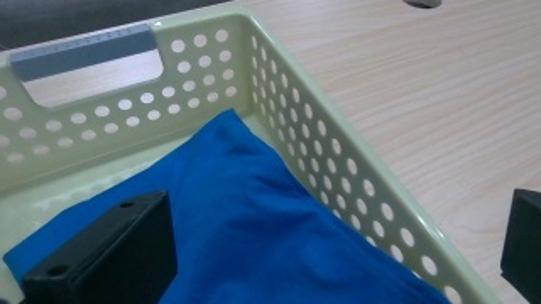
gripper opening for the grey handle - 1.6 cm
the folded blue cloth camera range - 18.9 cm
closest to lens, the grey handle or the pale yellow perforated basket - The pale yellow perforated basket
